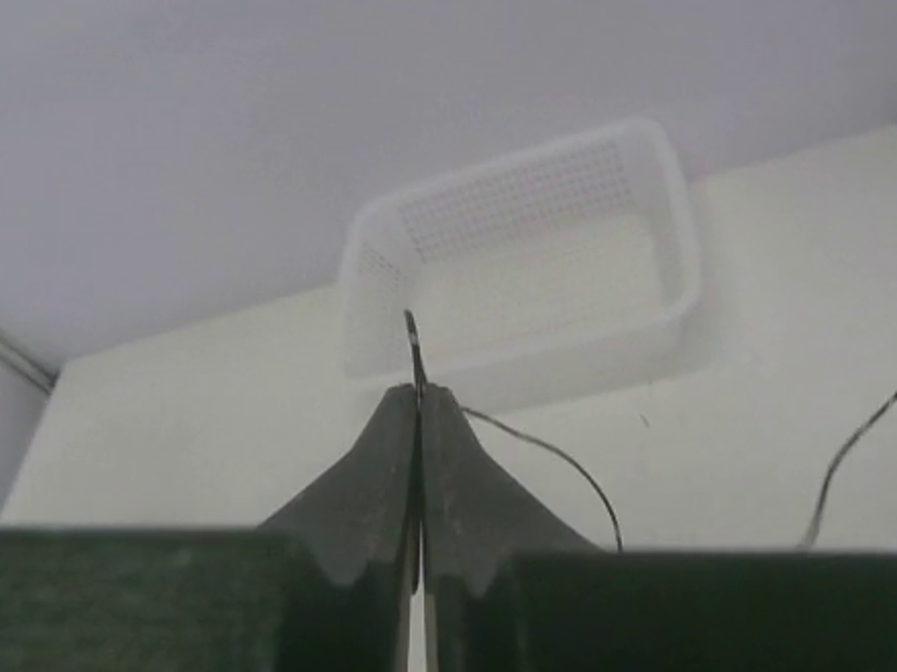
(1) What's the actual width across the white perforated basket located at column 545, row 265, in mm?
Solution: about 353 mm
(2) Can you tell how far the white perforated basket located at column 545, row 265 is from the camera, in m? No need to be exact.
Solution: about 0.89 m
